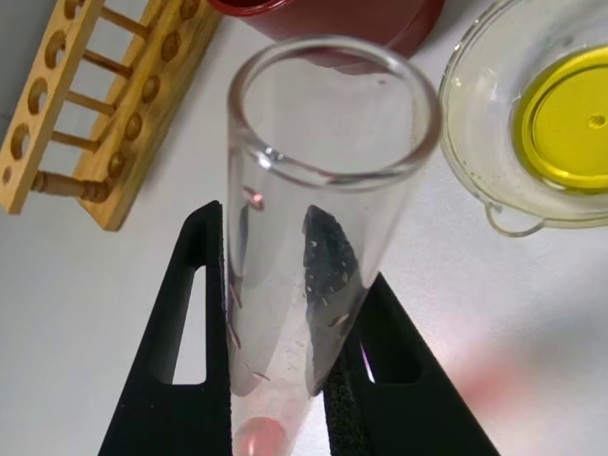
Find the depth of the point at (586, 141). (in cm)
Around 22 centimetres.

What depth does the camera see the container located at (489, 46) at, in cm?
Around 24 centimetres.

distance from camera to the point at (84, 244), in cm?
Around 40 centimetres.

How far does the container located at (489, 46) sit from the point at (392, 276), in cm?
Around 11 centimetres.

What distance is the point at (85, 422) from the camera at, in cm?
Around 37 centimetres.

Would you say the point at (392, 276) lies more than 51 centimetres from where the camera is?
No.

